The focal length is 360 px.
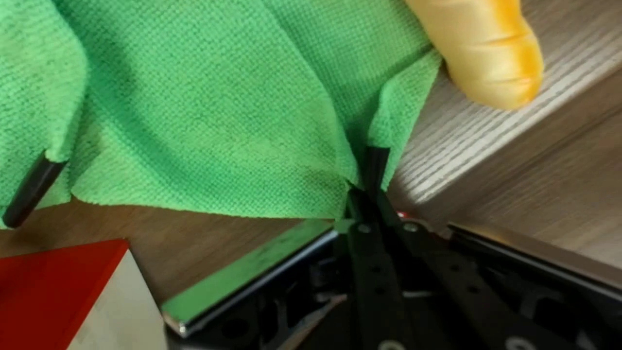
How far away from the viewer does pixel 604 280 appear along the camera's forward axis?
3.86 inches

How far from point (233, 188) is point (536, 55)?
0.441 feet

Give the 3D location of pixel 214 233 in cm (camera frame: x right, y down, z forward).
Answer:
(-5.5, 3.2, 20.0)

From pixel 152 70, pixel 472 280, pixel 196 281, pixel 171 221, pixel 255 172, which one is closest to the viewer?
pixel 472 280

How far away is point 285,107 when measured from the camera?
6.07 inches

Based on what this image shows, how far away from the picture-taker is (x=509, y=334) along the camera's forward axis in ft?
0.236

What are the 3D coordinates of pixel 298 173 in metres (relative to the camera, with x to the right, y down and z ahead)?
(-0.007, -0.001, 0.171)

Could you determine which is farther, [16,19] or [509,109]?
[509,109]

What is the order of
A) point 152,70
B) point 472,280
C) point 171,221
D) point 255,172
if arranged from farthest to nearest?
point 171,221 > point 255,172 > point 152,70 > point 472,280

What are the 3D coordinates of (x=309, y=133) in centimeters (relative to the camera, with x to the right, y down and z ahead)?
(-0.1, -1.9, 16.1)

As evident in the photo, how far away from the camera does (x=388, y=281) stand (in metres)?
0.092

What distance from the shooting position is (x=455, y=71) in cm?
14.6

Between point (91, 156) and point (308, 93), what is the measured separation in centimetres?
9.2

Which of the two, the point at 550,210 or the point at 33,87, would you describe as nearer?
the point at 33,87

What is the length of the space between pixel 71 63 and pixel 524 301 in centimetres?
16.5

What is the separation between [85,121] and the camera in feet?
0.451

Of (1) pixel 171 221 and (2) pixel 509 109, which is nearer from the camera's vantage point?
(2) pixel 509 109

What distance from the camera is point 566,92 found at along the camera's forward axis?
165 mm

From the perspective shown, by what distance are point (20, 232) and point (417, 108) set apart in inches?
8.37

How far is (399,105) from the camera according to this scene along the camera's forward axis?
155mm

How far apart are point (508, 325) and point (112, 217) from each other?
186 millimetres

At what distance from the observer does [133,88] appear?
0.142m

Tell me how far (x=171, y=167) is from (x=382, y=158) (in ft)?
0.301
